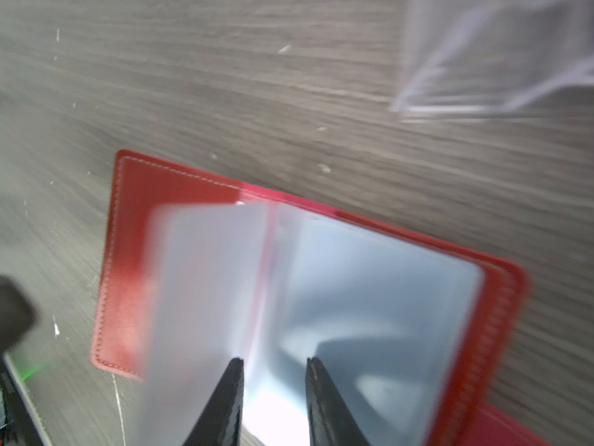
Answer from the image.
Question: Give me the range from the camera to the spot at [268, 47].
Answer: roughly 4.4 inches

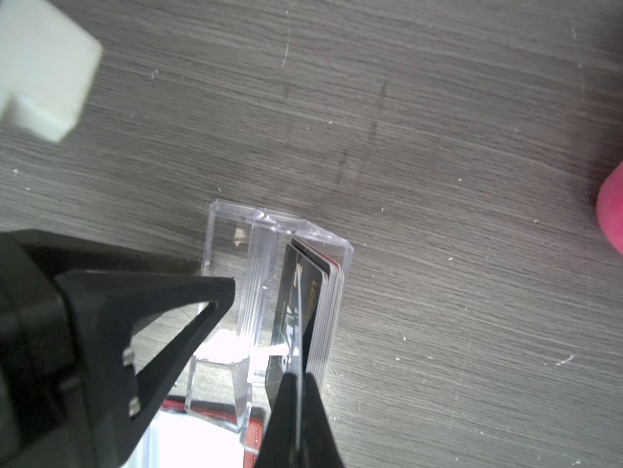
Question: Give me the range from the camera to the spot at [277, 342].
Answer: roughly 5.8 inches

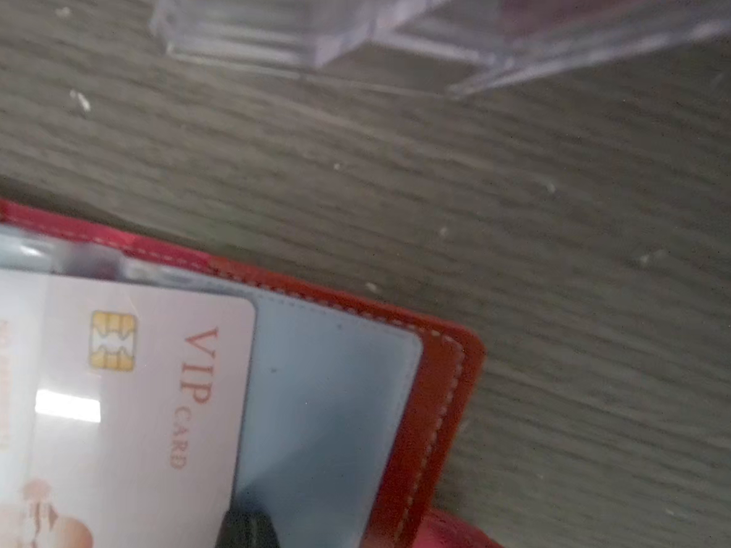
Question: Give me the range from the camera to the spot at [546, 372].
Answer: roughly 4.0 inches

